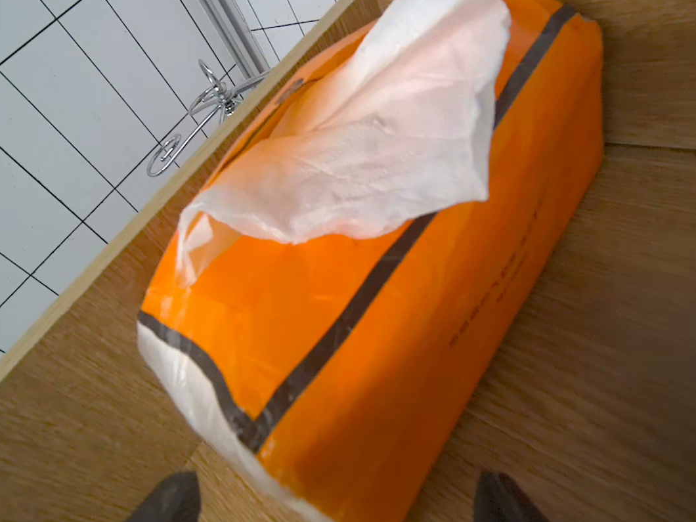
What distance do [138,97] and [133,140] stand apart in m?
0.052

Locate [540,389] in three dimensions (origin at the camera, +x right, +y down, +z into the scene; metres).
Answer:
(0.059, 0.036, 0.137)

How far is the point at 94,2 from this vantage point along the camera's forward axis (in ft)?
1.668

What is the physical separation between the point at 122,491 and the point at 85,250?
0.491m

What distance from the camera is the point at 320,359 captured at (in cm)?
8.7

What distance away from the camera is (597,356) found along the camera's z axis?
0.136 metres

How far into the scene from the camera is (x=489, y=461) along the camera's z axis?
0.433ft

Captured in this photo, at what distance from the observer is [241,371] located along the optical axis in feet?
0.289

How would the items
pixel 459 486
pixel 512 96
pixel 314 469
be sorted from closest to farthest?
pixel 314 469 < pixel 512 96 < pixel 459 486

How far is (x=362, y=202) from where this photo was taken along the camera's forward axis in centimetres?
9.8

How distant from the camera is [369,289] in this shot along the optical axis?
91mm

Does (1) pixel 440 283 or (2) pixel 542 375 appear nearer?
(1) pixel 440 283

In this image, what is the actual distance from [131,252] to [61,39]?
49.5 centimetres

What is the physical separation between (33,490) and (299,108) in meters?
0.140

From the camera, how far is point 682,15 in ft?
0.441

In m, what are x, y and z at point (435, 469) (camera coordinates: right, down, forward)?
(0.027, 0.059, 0.137)

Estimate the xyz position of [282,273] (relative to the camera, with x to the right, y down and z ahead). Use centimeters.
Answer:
(-1.4, 0.2, 9.6)

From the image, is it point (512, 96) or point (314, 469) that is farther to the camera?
point (512, 96)

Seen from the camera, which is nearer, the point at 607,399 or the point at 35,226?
the point at 607,399

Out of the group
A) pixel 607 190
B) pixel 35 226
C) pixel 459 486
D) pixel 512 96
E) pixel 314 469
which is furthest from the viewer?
pixel 35 226

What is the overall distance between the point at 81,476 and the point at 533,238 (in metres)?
0.163

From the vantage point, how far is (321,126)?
0.127m

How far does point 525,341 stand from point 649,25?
0.103 meters
